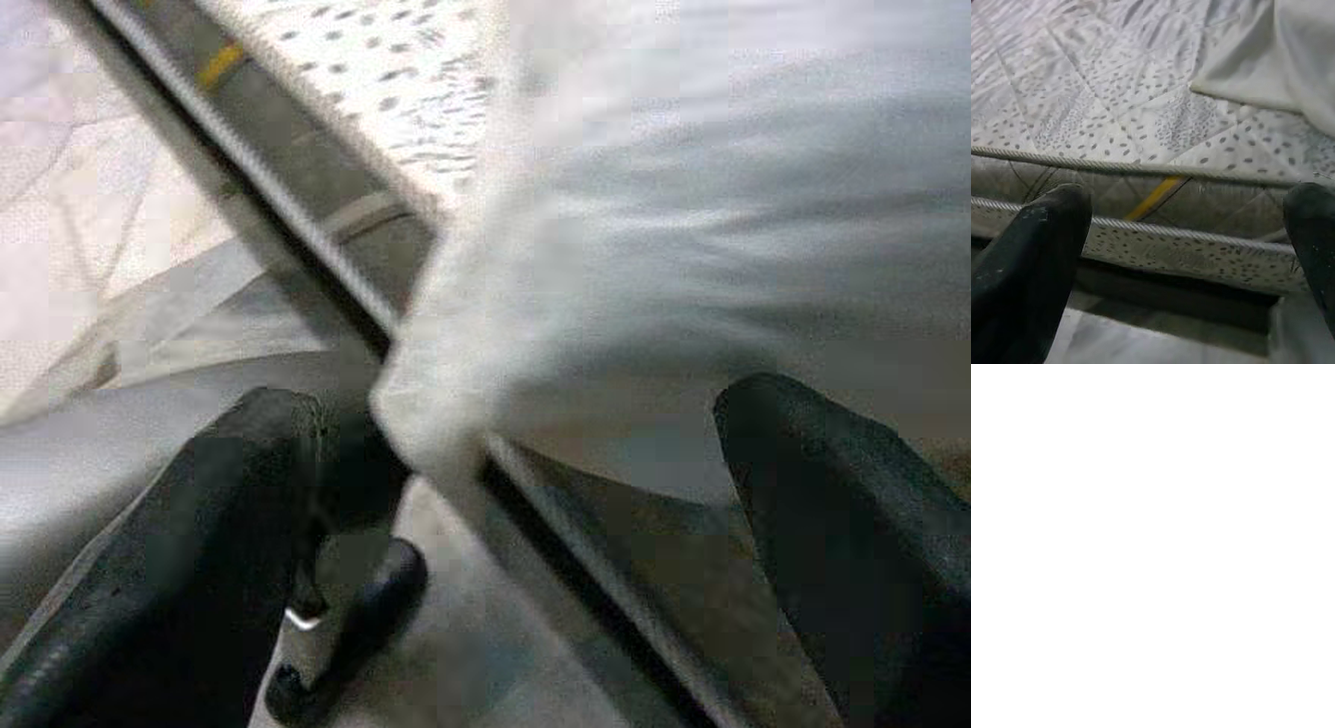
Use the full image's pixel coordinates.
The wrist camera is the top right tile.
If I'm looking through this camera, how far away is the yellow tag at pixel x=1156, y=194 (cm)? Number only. 30.2
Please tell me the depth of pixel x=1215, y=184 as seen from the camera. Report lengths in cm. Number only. 27.8
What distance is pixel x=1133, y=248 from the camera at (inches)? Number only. 15.1
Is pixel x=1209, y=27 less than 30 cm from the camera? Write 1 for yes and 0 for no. 0
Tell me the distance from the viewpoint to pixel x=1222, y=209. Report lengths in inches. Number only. 11.2
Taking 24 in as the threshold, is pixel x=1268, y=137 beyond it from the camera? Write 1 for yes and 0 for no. 0
